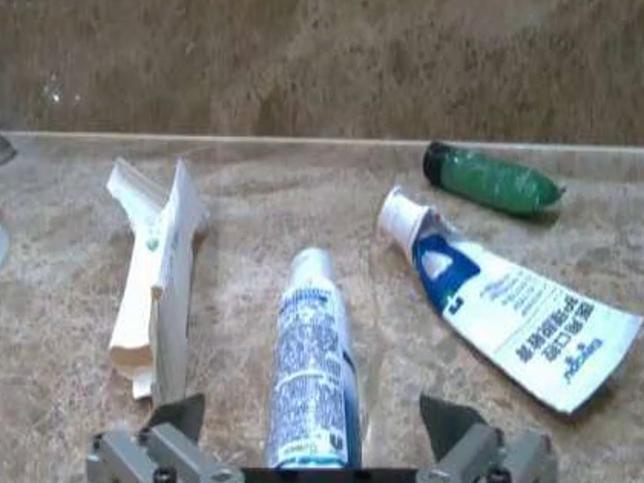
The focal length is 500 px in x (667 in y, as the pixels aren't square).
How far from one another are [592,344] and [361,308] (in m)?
0.119

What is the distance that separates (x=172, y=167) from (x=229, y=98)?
0.080m

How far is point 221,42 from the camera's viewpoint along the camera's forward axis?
48.7cm

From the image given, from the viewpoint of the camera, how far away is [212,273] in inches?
13.29

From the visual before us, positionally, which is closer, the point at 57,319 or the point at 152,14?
the point at 57,319

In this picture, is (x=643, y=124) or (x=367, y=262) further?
(x=643, y=124)

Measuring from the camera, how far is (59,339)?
29.7 cm

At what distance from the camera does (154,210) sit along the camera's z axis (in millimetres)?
342

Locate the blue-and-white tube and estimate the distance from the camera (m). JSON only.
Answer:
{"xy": [310, 361], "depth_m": 0.213}

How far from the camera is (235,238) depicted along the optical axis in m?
0.370

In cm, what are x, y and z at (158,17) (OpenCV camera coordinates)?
(-16.6, -17.0, 49.5)

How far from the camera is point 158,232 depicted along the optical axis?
30.4cm

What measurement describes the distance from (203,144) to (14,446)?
12.52 inches

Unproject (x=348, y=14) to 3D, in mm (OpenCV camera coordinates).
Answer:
(23, -151, 446)

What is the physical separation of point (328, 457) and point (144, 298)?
14.3 cm

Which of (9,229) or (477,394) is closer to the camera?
(477,394)

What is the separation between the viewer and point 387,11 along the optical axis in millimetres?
438

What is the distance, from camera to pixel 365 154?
463mm
